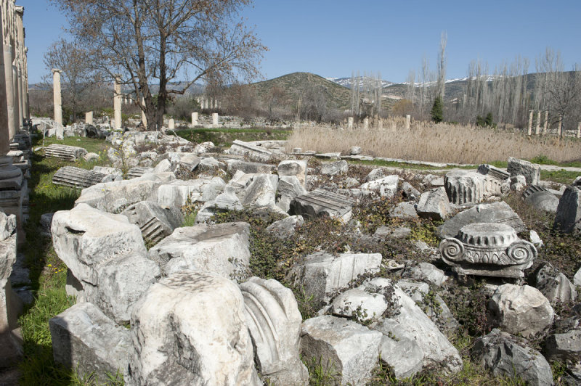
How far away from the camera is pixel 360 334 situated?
3.18m

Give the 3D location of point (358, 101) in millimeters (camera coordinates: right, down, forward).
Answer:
(8163, -10957, 50156)

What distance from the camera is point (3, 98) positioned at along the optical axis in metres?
3.61

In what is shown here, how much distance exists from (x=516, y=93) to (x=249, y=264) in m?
47.6

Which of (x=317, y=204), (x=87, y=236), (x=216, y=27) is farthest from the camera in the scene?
(x=216, y=27)

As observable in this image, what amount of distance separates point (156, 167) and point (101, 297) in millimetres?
5960

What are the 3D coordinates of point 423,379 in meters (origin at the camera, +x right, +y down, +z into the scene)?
(1.04, 1.46, 3.27)

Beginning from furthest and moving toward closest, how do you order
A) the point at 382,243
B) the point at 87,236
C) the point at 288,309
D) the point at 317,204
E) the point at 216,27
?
the point at 216,27 > the point at 317,204 > the point at 382,243 > the point at 87,236 > the point at 288,309

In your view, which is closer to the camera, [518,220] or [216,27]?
[518,220]

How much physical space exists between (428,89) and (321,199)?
4987 cm

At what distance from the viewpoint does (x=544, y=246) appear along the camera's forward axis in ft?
16.5

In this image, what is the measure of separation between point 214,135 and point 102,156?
286 inches

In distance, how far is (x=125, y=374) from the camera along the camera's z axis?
231 cm

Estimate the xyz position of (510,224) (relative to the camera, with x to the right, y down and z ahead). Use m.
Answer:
(2.84, 0.41, 5.39)

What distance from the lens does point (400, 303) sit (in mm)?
3652

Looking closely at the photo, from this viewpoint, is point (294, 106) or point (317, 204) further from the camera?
point (294, 106)

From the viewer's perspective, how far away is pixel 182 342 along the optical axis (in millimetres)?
2006

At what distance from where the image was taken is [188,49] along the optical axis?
16.9 m

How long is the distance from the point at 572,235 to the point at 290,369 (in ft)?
14.0

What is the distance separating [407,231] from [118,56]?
15.1 metres

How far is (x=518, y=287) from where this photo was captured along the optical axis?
3936mm

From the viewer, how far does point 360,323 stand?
3.39 meters

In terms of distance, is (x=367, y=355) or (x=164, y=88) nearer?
(x=367, y=355)
